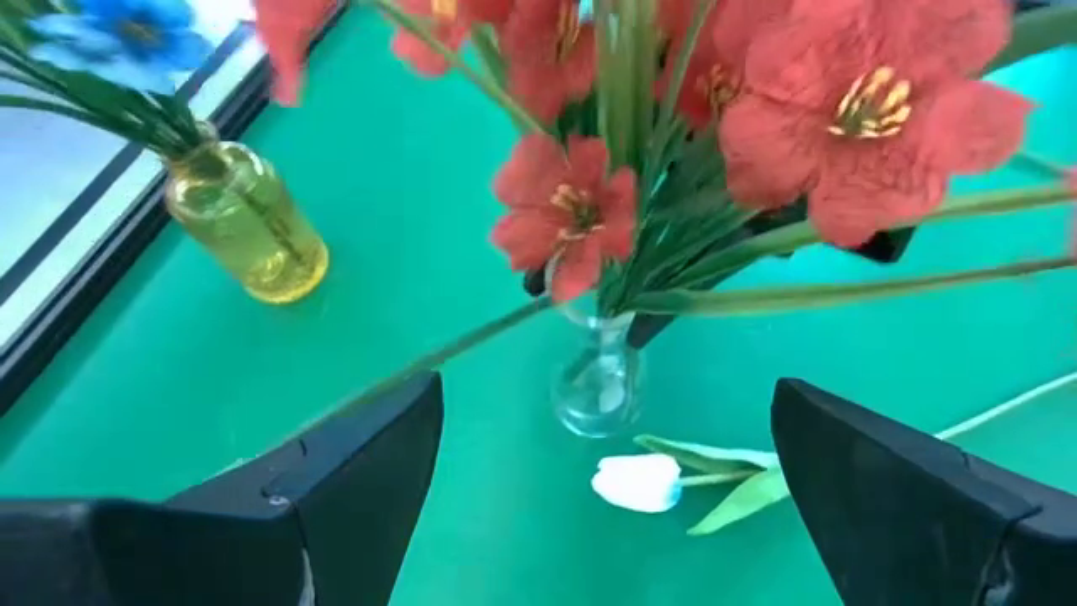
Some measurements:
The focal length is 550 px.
the yellow vase at 233,209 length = 12.1 cm
the yellow vase at 233,209_width = 6.1 cm
the yellow vase at 233,209 distance from viewpoint = 31.9 cm
